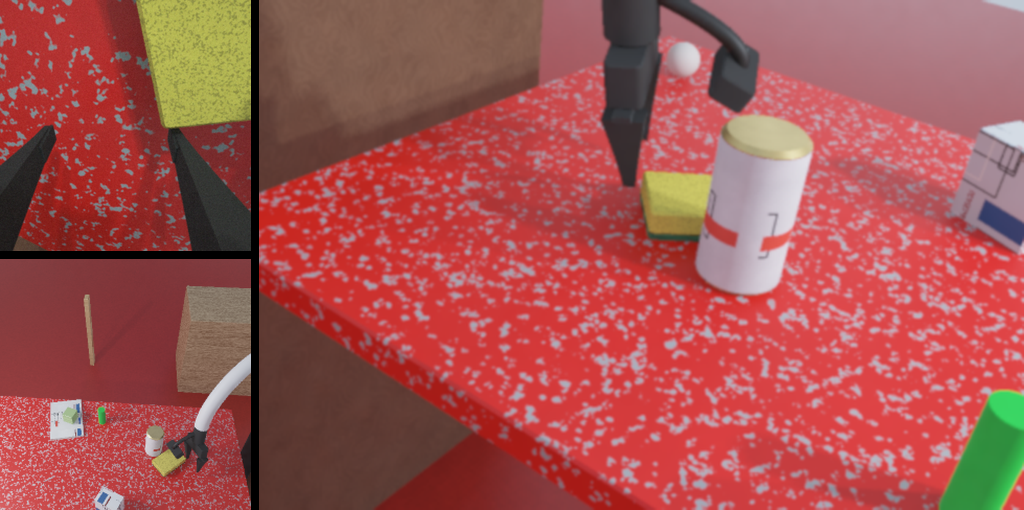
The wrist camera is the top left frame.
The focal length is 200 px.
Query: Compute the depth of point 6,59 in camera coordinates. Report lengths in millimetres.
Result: Roughly 128 mm
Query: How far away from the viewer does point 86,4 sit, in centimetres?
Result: Roughly 10.0 cm
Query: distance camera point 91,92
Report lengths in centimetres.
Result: Roughly 12.8 cm
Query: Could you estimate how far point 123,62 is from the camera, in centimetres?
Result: Roughly 11.3 cm
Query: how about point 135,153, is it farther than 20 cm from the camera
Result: Nope
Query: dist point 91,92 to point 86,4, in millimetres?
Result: Roughly 51 mm
